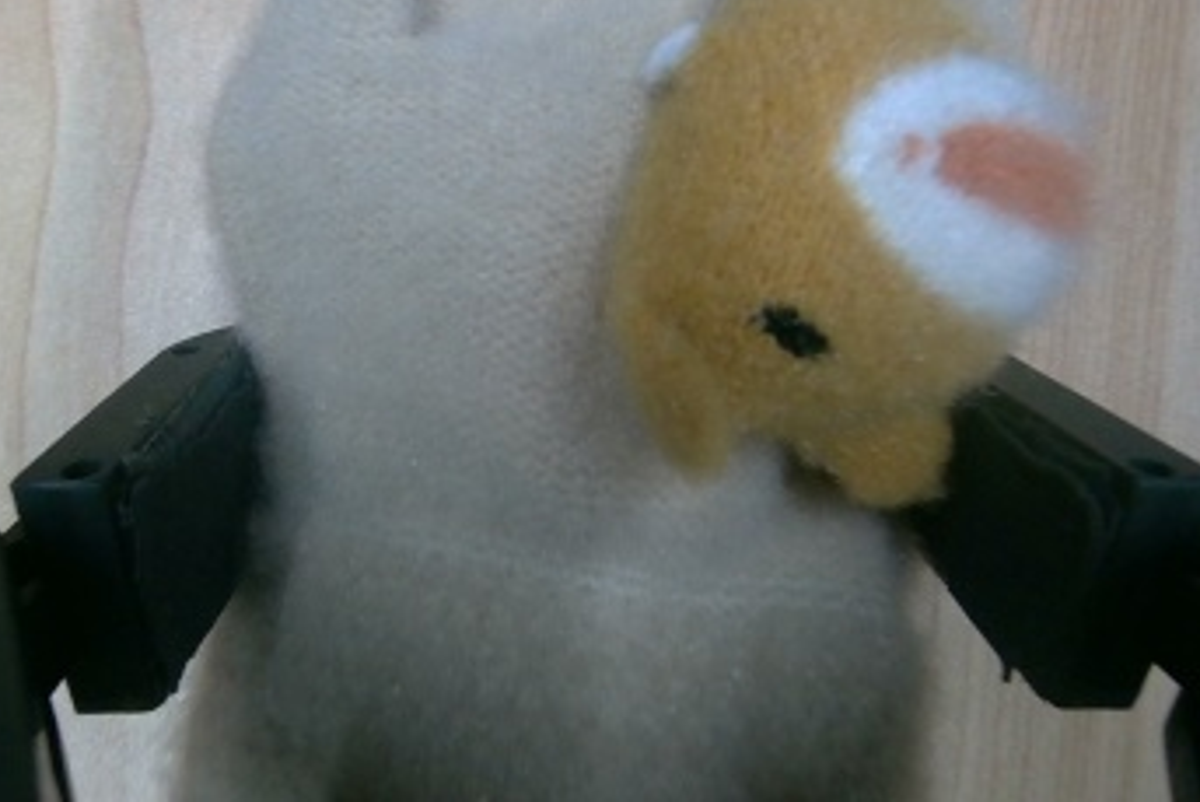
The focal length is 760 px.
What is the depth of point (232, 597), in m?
0.09
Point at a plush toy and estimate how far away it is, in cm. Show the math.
Location: (855, 208)
Opposite edges: (635, 187), (1073, 261)
Span in the image = √((1073 − 635)² + (261 − 187)²) = 444 px
Actual span ≈ 2.9 cm
Depth = focal length × actual span / span in the image = 760 × 2.9 / 444 = 5.0 cm
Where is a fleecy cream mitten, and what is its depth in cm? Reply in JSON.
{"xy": [537, 621], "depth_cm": 7.0}
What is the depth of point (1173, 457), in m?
0.06
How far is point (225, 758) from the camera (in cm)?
8.7
